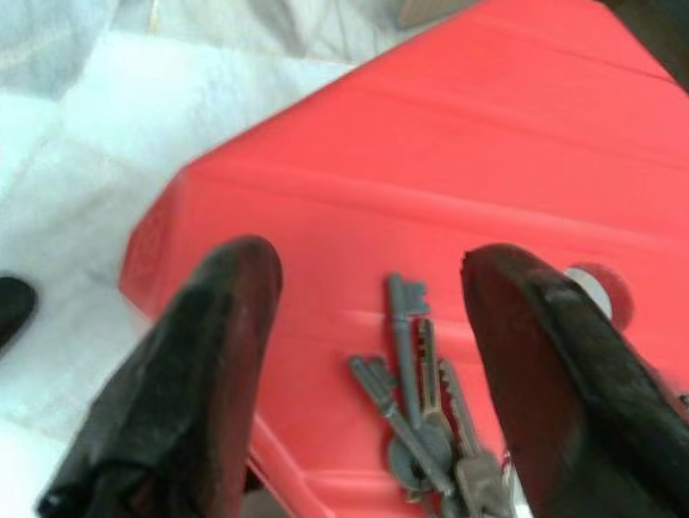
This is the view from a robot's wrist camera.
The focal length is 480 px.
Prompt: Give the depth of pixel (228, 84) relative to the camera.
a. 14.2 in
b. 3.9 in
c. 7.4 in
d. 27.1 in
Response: d

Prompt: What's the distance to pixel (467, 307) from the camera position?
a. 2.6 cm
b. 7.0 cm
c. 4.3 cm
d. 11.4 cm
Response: d

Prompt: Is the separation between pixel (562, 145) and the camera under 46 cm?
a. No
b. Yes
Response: b

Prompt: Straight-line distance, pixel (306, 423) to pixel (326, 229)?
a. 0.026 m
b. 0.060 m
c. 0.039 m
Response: b

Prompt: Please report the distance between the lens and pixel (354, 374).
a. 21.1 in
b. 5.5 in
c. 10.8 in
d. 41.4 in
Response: b

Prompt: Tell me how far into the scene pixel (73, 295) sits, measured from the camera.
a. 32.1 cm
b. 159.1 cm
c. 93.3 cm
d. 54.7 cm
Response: d

